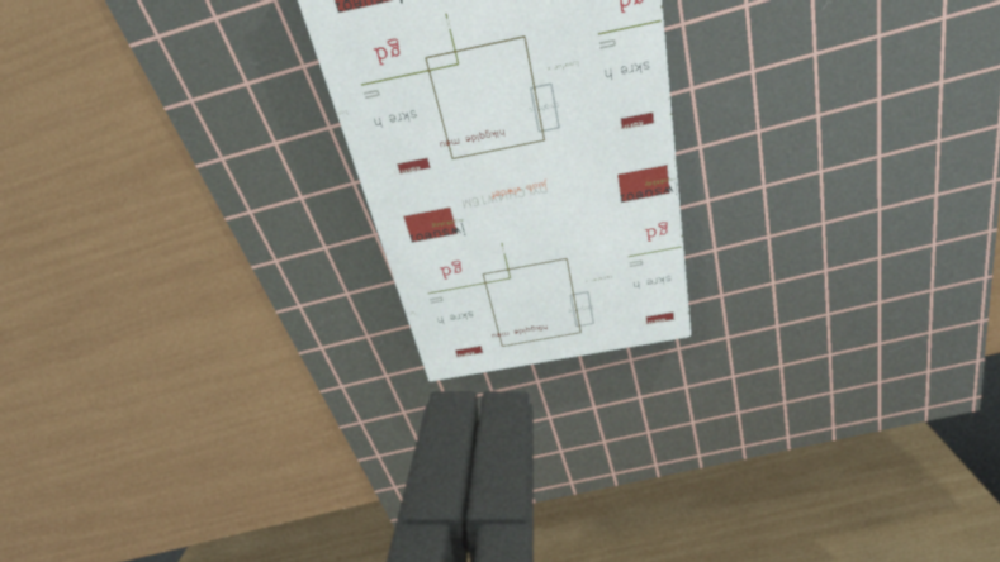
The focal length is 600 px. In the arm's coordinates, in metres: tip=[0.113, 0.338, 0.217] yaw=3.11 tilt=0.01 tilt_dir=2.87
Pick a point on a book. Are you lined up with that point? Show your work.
Book: at (513, 171)
Where the gripper would land: (508, 166)
Gap right in the image ≈ 0.002 m
Gap up in the image ≈ -0.003 m
Image right, in the arm's axes = (cos(yaw), sin(yaw)) = (cos(3.11), sin(3.11)) = (-1.000, 0.032)
Image up, in the arm's axes = (-sin(yaw), cos(yaw)) = (-0.032, -1.000)
Move = gap right × image right + gap up × image up = 0.002 × (-1.000, 0.032) + (-0.003) × (-0.032, -1.000) = (-0.002, 0.003) m
Target = tip + move = (0.113, 0.338) + (-0.002, 0.003) = (0.111, 0.341) m
Length of the move = √((-0.002)² + 0.003²) = 0.004 m
Lined up (within 0.02 m)? 0.004 < 0.02, so yes
